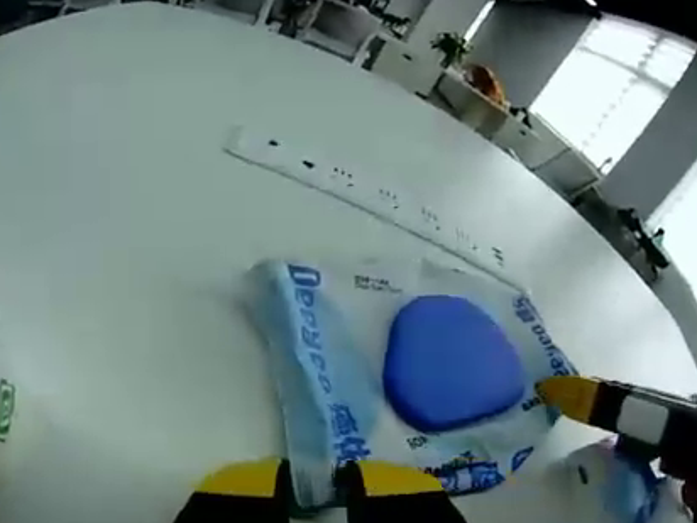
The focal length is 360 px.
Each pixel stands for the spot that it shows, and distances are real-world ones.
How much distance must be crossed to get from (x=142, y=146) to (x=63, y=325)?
17.5 cm

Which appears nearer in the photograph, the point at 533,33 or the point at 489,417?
the point at 489,417

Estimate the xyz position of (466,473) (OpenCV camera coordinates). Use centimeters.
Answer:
(6.6, 11.3, 16.3)

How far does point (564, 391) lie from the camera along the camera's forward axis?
9.13 inches

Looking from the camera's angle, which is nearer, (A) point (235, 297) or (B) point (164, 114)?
(A) point (235, 297)

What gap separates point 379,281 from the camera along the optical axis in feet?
0.774

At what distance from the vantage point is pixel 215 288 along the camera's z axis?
0.195 meters

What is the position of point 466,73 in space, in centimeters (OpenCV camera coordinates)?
(111.7, -178.4, 291.8)

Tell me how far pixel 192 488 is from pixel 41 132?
11.73 inches

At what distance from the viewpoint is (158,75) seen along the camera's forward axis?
35.1 centimetres

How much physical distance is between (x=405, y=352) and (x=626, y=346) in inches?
21.76

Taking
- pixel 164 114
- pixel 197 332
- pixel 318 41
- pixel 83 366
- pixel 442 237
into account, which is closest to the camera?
pixel 83 366

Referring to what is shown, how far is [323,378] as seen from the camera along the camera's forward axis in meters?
0.156

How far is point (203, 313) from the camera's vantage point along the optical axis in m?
0.179

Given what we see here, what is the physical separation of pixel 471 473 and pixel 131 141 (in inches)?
13.47

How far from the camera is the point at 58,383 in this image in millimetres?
115

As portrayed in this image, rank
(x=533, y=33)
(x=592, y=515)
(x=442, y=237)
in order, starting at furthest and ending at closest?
(x=533, y=33), (x=442, y=237), (x=592, y=515)

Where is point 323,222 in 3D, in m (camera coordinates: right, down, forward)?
(-0.019, -0.031, 0.284)

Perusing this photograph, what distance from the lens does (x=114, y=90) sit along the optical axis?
0.291 meters

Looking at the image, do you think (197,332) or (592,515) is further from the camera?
(592,515)

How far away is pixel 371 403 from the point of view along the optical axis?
0.530 ft

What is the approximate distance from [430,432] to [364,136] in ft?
1.275

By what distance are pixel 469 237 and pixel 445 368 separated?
23.0 centimetres
